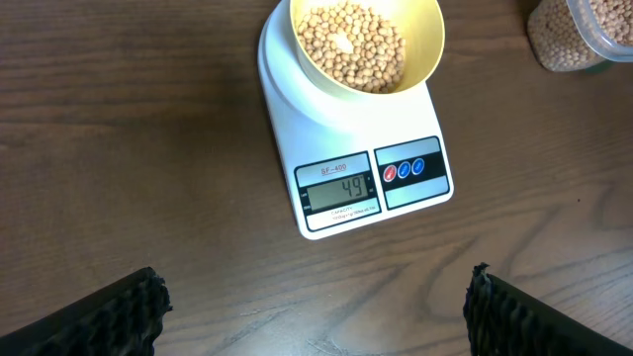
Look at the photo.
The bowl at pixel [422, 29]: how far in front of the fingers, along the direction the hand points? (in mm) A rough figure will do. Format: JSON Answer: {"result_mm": 217}
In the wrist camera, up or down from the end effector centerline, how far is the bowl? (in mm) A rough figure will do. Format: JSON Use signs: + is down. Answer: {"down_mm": -67}
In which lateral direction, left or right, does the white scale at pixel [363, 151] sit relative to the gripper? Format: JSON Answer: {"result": "right"}
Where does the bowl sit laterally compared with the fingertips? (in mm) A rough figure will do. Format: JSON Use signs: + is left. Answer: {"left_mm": -85}
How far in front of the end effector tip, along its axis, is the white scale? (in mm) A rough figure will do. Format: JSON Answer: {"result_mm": 189}
